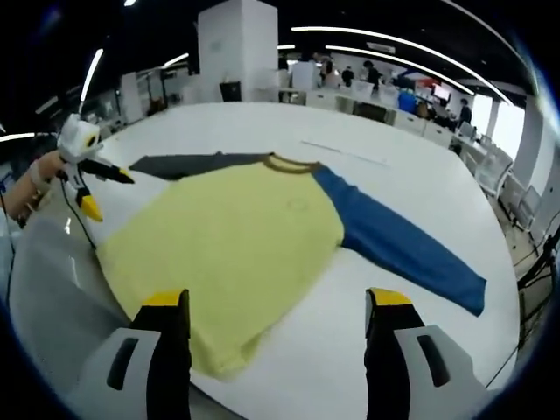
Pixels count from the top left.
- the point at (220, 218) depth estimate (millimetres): 283
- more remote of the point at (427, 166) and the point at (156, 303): point at (427, 166)
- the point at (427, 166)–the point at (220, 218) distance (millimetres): 636
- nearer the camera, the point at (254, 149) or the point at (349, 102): point at (254, 149)
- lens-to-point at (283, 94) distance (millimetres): 3077
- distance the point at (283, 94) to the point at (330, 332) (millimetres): 3768
